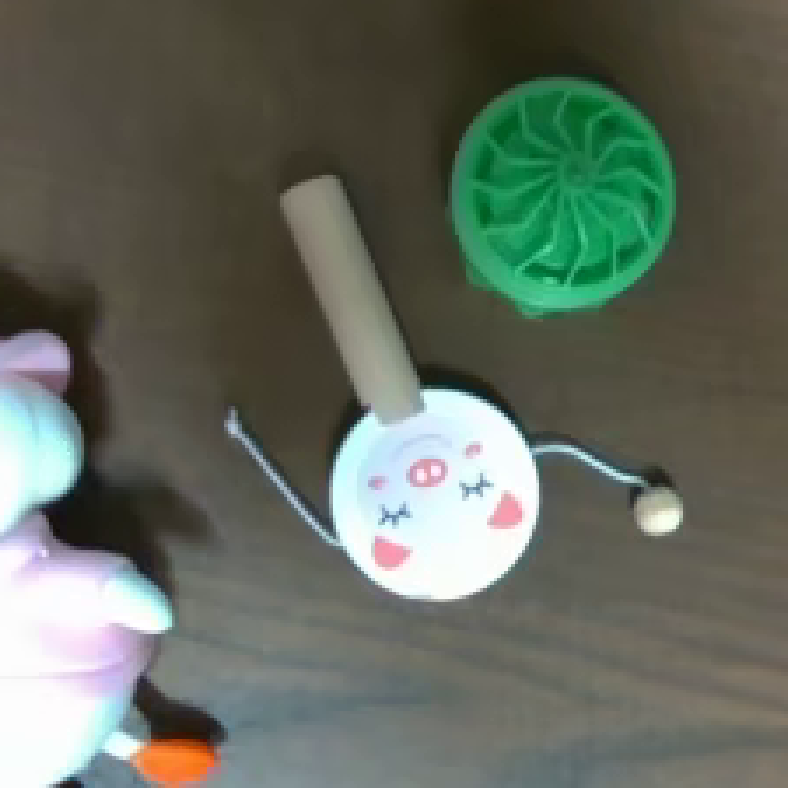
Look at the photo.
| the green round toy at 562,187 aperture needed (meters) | 0.05 |
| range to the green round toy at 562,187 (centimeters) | 25 |
